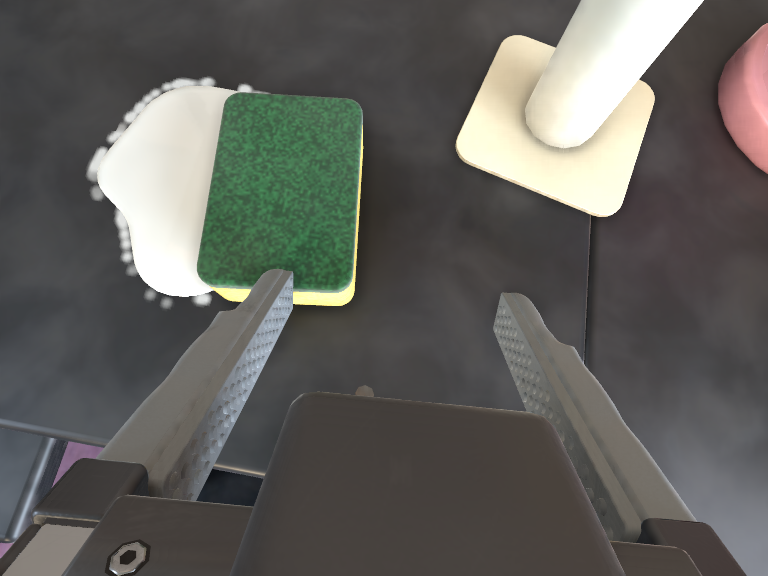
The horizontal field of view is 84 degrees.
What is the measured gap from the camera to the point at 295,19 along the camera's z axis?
252mm

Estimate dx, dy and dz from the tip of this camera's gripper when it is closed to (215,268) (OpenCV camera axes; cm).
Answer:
(-7.4, -1.3, 0.6)

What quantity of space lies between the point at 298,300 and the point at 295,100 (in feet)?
0.308

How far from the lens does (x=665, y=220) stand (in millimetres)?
225

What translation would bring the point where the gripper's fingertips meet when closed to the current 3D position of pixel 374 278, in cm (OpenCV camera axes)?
(-0.9, -1.0, 4.1)

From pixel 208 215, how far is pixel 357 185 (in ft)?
0.214

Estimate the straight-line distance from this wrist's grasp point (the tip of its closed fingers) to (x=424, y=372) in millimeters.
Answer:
48

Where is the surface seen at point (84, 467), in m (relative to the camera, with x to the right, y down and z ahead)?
(-0.050, 0.030, 0.071)

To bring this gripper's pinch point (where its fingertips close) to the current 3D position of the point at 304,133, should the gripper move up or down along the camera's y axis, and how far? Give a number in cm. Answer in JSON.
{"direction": "up", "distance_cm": 7.6}

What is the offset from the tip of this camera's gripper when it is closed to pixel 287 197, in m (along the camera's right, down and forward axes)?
(-0.047, -0.044, 0.016)

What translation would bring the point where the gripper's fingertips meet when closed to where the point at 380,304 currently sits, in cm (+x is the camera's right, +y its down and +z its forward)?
(-0.6, 0.3, 3.8)

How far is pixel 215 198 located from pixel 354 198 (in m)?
0.060

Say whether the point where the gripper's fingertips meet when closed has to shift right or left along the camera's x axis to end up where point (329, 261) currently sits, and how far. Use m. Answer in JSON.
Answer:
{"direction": "left", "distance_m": 0.027}

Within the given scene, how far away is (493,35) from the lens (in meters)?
0.254

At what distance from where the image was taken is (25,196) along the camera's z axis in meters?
0.215

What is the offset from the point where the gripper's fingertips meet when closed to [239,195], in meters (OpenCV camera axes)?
(-0.067, -0.045, 0.016)

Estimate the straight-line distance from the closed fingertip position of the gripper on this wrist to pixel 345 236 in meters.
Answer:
0.036

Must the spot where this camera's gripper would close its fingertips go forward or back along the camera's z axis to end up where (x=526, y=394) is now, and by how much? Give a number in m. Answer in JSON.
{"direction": "back", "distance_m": 0.041}

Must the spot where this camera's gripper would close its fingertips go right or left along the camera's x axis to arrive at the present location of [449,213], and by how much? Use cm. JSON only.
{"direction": "right", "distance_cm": 3.0}

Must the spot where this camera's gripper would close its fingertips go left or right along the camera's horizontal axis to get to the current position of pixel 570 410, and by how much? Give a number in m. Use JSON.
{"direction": "right", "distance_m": 0.041}
